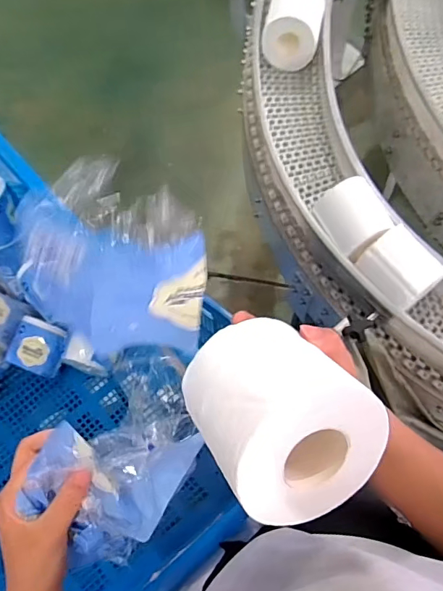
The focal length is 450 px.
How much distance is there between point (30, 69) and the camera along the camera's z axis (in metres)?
2.428

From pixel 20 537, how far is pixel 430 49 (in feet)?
3.779

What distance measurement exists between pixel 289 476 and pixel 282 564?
4.71 inches

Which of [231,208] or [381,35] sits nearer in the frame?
[381,35]

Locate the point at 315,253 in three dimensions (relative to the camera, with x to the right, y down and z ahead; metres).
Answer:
(0.169, -0.065, 0.821)

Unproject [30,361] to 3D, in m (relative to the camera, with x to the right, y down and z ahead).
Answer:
(-0.401, 0.148, 0.965)

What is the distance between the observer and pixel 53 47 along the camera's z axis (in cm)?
244.2

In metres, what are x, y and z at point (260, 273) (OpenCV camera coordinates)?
(0.160, -0.068, 1.818)

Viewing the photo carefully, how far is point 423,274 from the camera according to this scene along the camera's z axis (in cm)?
71.9

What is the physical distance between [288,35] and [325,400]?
899 mm

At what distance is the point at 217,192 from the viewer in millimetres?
2069

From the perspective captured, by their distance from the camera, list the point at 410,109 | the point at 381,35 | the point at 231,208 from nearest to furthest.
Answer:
the point at 410,109, the point at 381,35, the point at 231,208

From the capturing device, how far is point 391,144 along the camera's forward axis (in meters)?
1.039

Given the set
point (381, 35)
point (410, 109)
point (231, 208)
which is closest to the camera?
point (410, 109)

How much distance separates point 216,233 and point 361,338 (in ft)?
4.545

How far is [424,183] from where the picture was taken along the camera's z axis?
975mm

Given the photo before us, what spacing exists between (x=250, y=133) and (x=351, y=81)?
1.225m

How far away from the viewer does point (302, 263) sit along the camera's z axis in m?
0.848

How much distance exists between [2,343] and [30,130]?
4.615 ft

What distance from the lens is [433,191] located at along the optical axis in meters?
0.957

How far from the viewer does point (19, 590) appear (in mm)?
316

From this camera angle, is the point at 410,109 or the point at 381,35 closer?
the point at 410,109

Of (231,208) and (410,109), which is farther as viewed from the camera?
(231,208)
